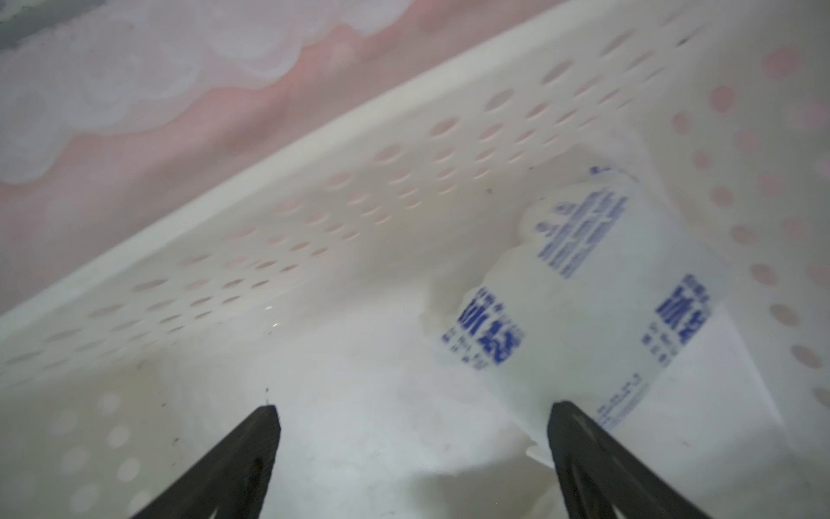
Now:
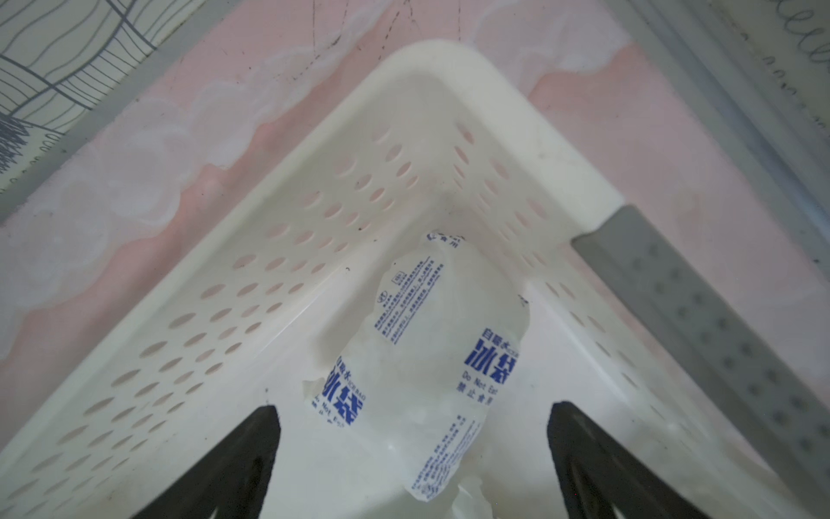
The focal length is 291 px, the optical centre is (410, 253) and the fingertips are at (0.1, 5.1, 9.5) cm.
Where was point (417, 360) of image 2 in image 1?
[597, 298]
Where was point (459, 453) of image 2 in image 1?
[620, 420]
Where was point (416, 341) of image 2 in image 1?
[597, 278]
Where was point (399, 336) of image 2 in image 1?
[573, 270]
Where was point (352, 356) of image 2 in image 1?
[505, 288]
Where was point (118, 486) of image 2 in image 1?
[150, 358]
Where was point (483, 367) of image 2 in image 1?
[673, 321]
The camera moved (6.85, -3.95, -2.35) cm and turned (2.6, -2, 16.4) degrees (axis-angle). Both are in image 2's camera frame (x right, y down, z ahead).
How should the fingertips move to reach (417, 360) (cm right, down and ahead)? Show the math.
Same point in image 1: (597, 298)
Lens distortion: small
With the camera's turn undone = (597, 298) rotated by (-2.6, 2, -16.4) degrees = (620, 255)
Shift in x = 620 - 417 = 203 px
Pixels from centre = 620 - 410 = 210 px
Depth = (focal length * move right - pixels from centre * move ahead) / shift = (291 * 6.85 - 210 * (-2.35)) / 203 = (1993.35 - (-493.5)) / 203 = 2486.85 / 203 = 12.3 cm
Right of the camera ~ 0.3 cm
Down from the camera ~ 4.2 cm
Offset = (right, down, depth) - fingertips = (0.3, 4.2, 12.3) - (0.1, 5.1, 9.5) = (0.2, -0.9, 2.8) cm
Is that point where the fingertips would close? no
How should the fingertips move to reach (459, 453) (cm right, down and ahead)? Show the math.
Same point in image 1: (620, 420)
Lens distortion: small
With the camera's turn undone = (620, 420) rotated by (-2.6, 2, -16.4) degrees = (684, 371)
Shift in x = 684 - 459 = 225 px
Pixels from centre = 684 - 410 = 274 px
Depth = (focal length * move right - pixels from centre * move ahead) / shift = (291 * 6.85 - 274 * (-2.35)) / 225 = (1993.35 - (-643.9)) / 225 = 2637.25 / 225 = 11.7 cm
Right of the camera ~ 2.0 cm
Down from the camera ~ 7.5 cm
Offset = (right, down, depth) - fingertips = (2.0, 7.5, 11.7) - (0.1, 5.1, 9.5) = (1.9, 2.4, 2.2) cm
Is that point where the fingertips would close? no
